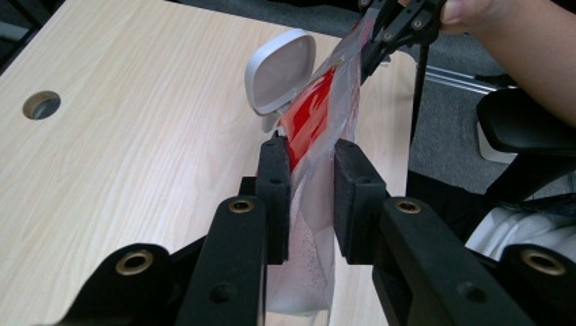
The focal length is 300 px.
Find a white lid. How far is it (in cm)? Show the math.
Position in the image: (280, 64)
Opposite edges: (248, 100), (312, 37)
Apparent size = √((312 − 248)² + (100 − 37)²) = 90 px
Physical size ≈ 7.8 cm
Distance from the camera = focal length × physical size ÷ apparent size = 300 × 7.8 ÷ 90 = 26.0 cm
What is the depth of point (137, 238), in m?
0.342
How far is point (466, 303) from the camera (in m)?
0.048
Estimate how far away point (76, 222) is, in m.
0.347
